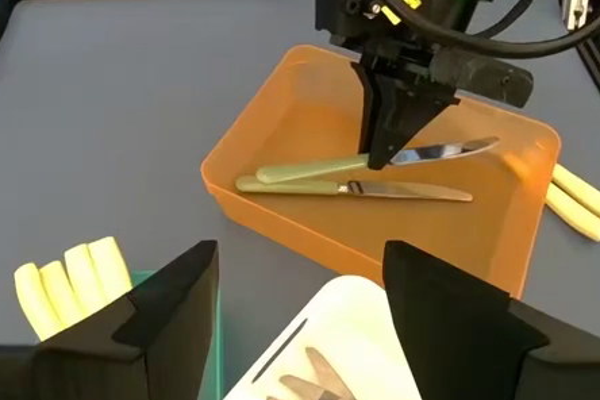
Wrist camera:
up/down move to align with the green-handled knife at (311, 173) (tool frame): down 0.080 meters
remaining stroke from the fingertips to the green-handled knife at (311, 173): 0.297 meters
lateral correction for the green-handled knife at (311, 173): right
